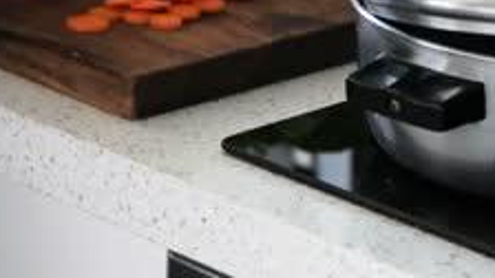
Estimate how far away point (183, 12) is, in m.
1.70
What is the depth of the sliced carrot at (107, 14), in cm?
168.9
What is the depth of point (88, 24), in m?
1.67
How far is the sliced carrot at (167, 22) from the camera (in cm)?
167.4
